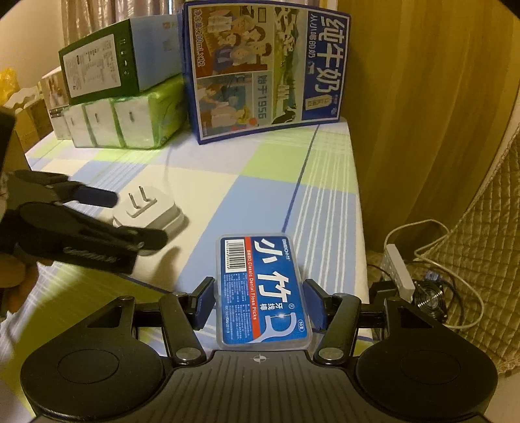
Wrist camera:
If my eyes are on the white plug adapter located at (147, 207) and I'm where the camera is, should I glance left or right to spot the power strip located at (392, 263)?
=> right
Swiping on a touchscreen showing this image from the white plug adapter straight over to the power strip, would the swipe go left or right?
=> right
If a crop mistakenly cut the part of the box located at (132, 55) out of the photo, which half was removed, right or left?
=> left
